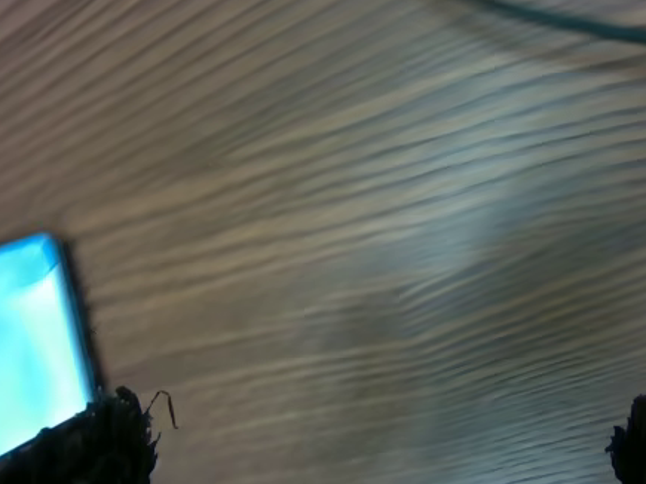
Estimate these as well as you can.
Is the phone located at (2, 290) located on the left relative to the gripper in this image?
Yes
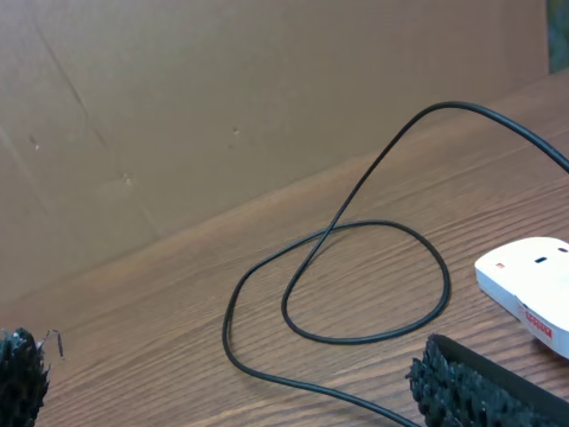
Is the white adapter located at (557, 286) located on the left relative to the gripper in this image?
No
